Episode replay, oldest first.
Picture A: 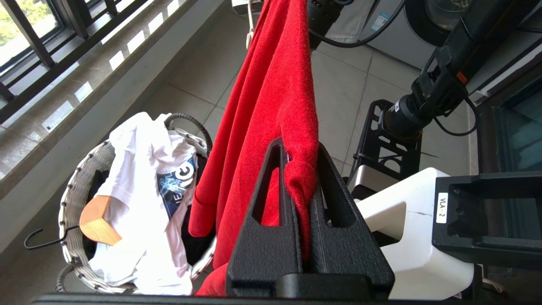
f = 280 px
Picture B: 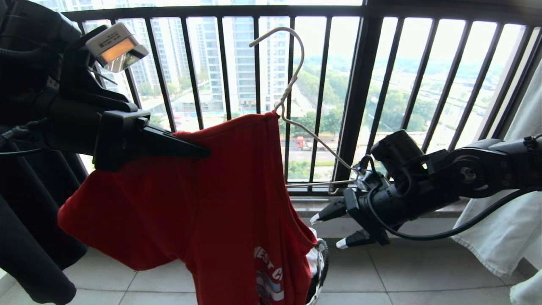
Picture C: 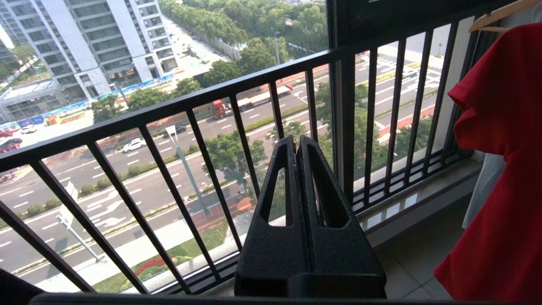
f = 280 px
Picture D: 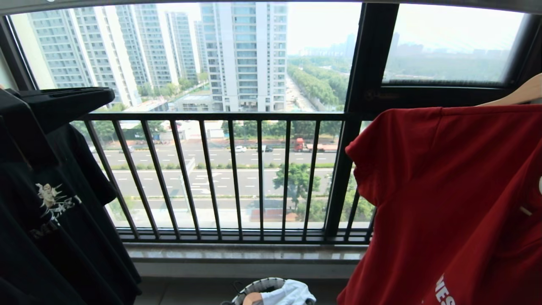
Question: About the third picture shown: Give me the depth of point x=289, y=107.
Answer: 0.995 m.

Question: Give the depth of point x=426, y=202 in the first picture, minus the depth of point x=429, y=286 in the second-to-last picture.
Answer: -0.960 m.

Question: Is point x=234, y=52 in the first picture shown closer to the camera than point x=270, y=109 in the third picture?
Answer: No.

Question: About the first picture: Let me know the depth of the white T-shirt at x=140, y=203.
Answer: 0.621 m.

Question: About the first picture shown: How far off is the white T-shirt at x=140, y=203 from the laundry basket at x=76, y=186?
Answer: 0.144 m.

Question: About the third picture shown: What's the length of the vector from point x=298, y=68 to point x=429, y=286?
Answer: 1.206 m.

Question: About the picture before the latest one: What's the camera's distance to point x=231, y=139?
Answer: 0.961 m.

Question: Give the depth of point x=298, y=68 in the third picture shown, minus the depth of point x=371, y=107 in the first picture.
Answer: 0.192 m.

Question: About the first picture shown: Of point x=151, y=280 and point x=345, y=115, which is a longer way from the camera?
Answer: Point x=345, y=115.

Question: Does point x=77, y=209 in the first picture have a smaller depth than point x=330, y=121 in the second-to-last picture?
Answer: Yes.

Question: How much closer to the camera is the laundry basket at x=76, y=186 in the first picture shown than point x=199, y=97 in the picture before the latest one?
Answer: 0.214 m.

